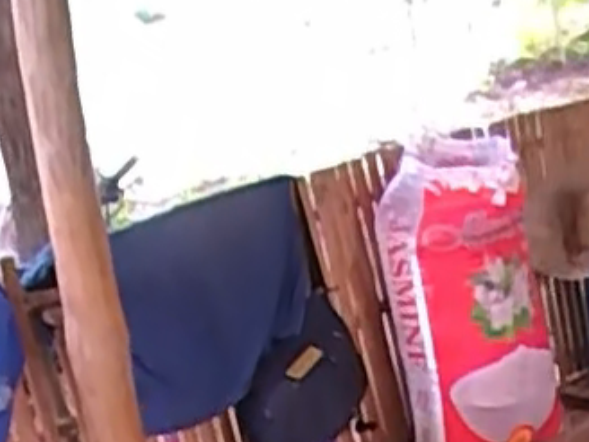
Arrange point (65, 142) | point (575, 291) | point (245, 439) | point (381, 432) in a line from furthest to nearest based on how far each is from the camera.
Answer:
point (575, 291)
point (381, 432)
point (245, 439)
point (65, 142)

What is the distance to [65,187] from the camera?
1.664 meters

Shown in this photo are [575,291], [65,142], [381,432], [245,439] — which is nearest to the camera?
[65,142]

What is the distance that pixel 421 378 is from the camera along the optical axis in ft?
7.143

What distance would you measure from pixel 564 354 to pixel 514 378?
0.734 meters

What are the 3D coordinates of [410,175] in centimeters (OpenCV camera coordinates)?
(21.3, -8.4, 212.3)

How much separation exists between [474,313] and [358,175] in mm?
367

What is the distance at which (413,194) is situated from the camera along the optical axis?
2.137 meters

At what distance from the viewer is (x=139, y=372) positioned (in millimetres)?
2012

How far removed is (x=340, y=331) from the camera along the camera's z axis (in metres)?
2.055

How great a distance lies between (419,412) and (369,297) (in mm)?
241

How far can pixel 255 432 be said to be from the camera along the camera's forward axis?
6.567 feet

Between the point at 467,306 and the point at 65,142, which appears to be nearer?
the point at 65,142

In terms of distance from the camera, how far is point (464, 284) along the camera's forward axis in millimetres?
2123

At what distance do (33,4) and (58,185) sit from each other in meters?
0.261

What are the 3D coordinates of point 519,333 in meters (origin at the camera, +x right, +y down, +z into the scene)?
(0.422, 0.210, 2.151)

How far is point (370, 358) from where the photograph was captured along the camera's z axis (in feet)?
7.430

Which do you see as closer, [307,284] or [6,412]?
[6,412]

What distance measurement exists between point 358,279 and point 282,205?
0.768 feet

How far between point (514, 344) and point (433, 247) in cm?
24.5

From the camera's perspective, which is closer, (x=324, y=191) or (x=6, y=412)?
(x=6, y=412)

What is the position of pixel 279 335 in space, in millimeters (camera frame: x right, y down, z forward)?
(-27, 199, 2010)

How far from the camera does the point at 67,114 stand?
1650 mm
